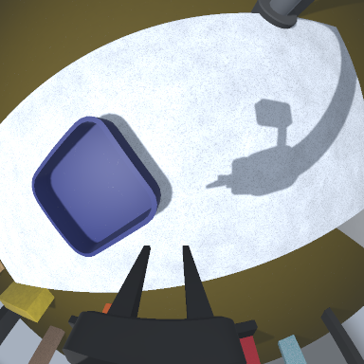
Relative to the camera, point (236,33) sits at a depth of 21 centimetres.
Between point (180,222) and point (187,114), the one closer to the camera is point (187,114).
Seen from the camera, the tray located at (95,187) lies at a depth of 28 centimetres.
In camera coordinates, point (318,246) has a depth of 101 centimetres.
The estimated depth of point (187,145) from the camera is 26 centimetres.
The straight-line distance between point (236,33) and the tray located at (95,187) is 38 centimetres.
The segment joining point (132,92) and point (185,119) has a length of 10 centimetres.
Point (185,119) is at a depth of 25 centimetres.
